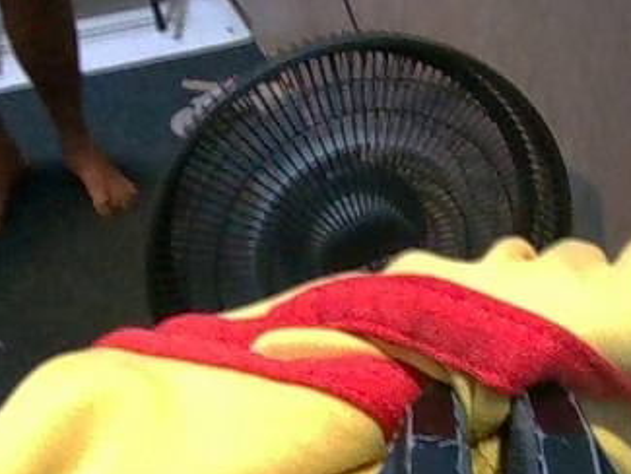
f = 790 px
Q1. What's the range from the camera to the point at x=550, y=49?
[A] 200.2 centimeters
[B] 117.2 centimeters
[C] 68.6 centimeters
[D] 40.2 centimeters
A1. C

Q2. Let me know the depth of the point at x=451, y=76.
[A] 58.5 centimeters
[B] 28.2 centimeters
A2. A

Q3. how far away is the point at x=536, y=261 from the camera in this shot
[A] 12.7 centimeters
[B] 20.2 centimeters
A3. A

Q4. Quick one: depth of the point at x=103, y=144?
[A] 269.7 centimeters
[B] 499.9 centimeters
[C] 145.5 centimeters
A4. C

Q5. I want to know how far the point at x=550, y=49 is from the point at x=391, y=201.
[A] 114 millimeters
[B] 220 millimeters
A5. B

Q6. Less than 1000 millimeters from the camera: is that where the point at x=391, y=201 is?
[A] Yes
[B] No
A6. A

